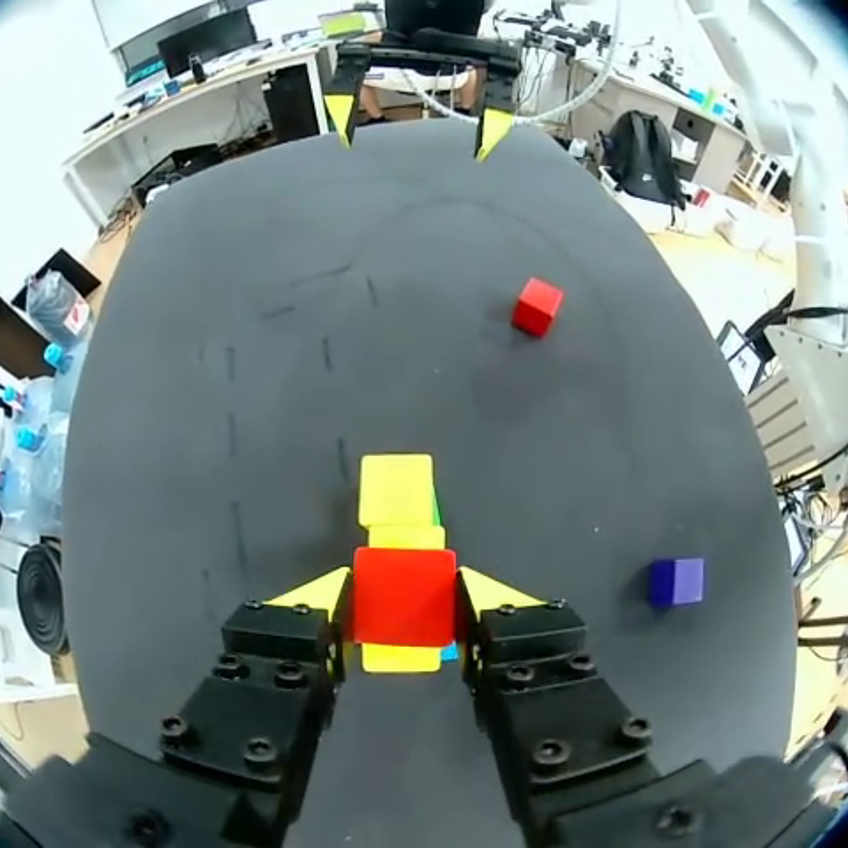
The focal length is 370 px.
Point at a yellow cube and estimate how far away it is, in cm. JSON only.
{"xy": [394, 495], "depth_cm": 15.2}
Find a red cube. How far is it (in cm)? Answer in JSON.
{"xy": [539, 301], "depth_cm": 26.0}
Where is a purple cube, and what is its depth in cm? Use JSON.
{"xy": [677, 578], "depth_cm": 17.9}
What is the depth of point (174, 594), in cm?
22.0
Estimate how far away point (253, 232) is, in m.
0.359
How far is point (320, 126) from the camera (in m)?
1.633
